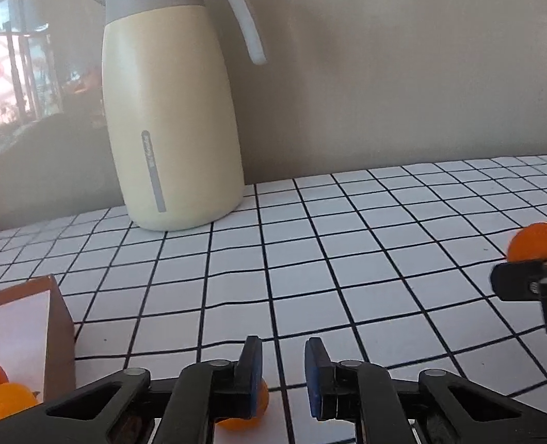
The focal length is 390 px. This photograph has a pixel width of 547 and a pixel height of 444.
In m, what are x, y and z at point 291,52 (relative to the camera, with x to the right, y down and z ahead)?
(0.021, -0.212, 0.451)

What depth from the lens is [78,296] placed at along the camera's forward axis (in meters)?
0.29

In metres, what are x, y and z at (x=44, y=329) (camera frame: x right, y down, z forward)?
(-0.166, 0.074, 0.235)

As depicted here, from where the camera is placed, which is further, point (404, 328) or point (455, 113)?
point (455, 113)

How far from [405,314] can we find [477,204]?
0.20 meters

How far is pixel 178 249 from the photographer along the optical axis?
1.139 ft

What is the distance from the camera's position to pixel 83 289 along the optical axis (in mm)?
300

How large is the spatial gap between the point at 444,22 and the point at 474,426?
1.741ft

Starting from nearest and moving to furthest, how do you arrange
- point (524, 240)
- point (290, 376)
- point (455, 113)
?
point (524, 240), point (290, 376), point (455, 113)

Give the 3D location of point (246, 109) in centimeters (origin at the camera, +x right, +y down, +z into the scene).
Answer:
(-3.4, -14.3, 47.4)

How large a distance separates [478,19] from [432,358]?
487mm

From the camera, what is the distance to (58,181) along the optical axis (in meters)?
0.49

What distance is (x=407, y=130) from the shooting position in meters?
0.50

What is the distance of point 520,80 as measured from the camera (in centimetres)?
47.5

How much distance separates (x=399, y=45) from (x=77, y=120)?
436mm

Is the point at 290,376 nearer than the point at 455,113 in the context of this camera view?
Yes

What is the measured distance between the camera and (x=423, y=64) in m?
0.46

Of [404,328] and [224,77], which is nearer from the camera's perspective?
[404,328]

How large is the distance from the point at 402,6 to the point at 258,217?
33.8 centimetres

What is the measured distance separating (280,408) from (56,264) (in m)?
0.29

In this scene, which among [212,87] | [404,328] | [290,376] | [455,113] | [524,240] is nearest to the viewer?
[524,240]

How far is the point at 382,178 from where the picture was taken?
452 millimetres

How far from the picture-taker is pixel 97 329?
249mm
